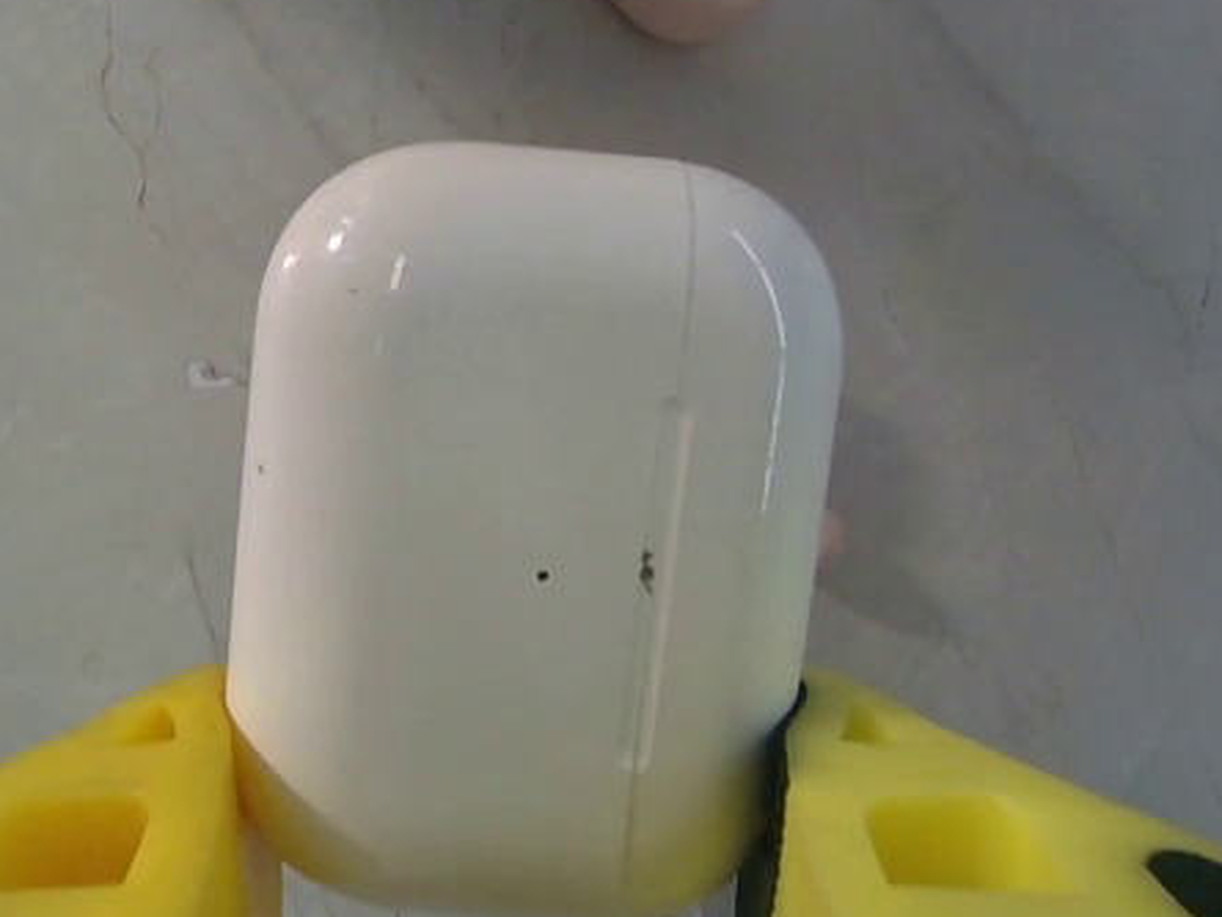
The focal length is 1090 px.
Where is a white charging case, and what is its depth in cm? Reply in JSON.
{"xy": [546, 375], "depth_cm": 7.4}
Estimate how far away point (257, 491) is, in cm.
7.8
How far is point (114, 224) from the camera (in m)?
0.214
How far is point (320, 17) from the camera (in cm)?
24.0
